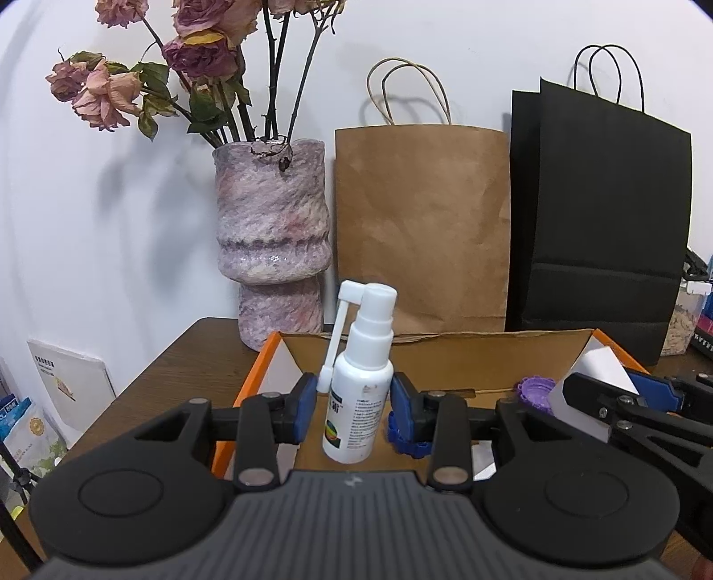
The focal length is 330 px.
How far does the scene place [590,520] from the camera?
1.46 inches

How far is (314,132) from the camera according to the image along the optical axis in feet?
1.286

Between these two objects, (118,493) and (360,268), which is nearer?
(118,493)

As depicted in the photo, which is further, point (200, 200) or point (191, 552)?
point (200, 200)

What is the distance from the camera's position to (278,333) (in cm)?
28.8

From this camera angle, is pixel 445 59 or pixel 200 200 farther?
pixel 200 200

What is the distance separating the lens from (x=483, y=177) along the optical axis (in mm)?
332

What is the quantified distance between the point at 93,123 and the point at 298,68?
27.0 cm

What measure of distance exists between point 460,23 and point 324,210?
1.047ft

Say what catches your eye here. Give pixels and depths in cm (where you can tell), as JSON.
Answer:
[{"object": "white spray bottle", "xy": [359, 393], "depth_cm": 13.9}, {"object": "purple cap", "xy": [534, 390], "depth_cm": 27.6}, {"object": "open orange-edged cardboard box", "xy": [263, 370], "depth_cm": 23.8}, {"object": "blue cap", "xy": [399, 442]}, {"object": "black paper bag", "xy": [597, 222], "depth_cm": 28.6}, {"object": "brown paper bag", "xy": [420, 222], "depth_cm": 35.6}]

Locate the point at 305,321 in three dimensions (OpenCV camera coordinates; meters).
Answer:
(-0.057, 0.028, 0.385)

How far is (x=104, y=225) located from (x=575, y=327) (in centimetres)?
75.6

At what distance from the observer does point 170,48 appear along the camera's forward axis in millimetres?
179

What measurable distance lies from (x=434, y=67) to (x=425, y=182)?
0.553 feet

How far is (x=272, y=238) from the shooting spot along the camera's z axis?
0.317 meters

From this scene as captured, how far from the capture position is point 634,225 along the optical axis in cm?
27.6

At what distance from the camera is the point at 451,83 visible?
0.347 metres

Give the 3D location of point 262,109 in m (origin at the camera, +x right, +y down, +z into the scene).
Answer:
(-0.124, -0.251, 0.383)
